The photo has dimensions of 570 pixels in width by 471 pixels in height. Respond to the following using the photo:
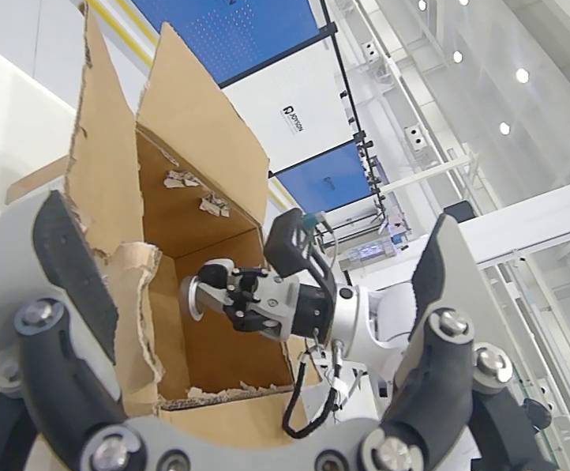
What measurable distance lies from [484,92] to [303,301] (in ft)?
31.094

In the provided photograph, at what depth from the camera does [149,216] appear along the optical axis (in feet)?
1.571

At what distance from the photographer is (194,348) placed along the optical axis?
0.559m

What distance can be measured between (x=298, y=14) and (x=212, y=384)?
2429 mm

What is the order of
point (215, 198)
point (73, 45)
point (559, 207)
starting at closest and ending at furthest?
point (215, 198) < point (73, 45) < point (559, 207)

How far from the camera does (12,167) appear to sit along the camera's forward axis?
0.371 metres

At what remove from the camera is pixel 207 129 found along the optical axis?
0.434m

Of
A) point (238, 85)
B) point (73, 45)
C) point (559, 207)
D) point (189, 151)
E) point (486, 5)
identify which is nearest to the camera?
point (189, 151)

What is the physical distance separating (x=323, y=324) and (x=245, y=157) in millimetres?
260

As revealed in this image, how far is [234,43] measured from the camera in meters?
2.423

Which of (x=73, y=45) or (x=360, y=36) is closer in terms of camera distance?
(x=73, y=45)

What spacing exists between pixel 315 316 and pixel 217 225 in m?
0.214

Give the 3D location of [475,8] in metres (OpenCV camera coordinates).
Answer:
(4.106, -4.872, 7.867)

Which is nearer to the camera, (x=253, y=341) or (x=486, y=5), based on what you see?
(x=253, y=341)

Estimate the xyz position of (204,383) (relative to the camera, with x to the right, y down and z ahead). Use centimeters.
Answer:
(-11.4, 21.1, 54.5)

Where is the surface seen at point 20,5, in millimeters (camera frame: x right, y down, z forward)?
(-1054, -916, 1315)

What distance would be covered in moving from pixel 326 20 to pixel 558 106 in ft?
23.328

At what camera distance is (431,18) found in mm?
8472

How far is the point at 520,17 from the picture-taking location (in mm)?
7485

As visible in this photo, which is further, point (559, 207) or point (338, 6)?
point (338, 6)

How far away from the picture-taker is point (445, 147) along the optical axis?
326.82 inches

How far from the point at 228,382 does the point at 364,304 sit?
0.816 feet

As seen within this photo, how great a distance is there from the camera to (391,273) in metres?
7.272
